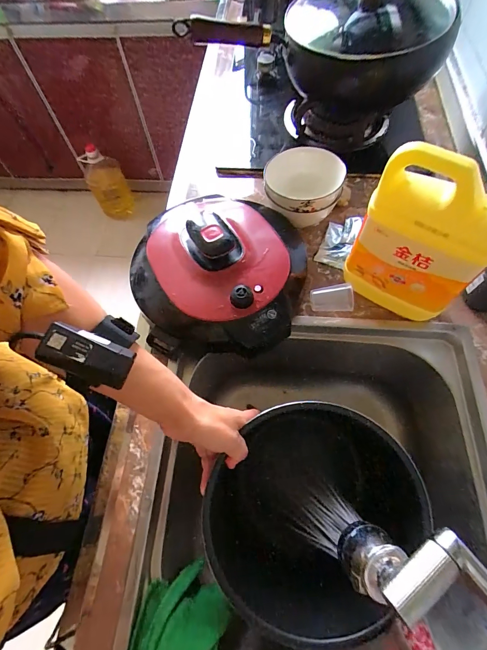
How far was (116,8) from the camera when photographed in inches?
39.81

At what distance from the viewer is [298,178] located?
0.54 m

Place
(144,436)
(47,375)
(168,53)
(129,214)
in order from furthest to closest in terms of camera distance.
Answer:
(129,214)
(168,53)
(144,436)
(47,375)

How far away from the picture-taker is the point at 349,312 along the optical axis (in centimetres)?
49.2

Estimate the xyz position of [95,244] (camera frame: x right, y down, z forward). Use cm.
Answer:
(-70.6, -38.5, 155.0)

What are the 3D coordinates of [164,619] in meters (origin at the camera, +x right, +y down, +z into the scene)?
(-0.084, 0.313, 0.345)

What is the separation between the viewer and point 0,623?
22.9 centimetres

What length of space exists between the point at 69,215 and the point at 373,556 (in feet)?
5.89

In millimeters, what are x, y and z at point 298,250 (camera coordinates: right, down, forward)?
(93, -127, 552)

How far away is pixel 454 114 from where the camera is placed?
2.157ft

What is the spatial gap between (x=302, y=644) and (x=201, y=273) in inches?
16.65

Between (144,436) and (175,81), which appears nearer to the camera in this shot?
(144,436)

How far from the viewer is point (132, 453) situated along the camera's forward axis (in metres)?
0.42

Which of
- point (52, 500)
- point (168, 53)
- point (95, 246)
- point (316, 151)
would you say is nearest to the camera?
point (52, 500)

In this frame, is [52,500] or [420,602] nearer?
[420,602]

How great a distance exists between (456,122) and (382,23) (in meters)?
0.24

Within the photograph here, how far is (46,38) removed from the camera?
113.2 centimetres

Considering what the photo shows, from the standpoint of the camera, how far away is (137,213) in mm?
1726

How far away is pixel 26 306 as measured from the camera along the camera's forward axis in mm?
266

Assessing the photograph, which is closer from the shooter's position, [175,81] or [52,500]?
[52,500]

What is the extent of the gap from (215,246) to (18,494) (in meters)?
0.34

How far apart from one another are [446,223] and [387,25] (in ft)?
1.81

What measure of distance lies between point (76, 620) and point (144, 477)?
15.3cm
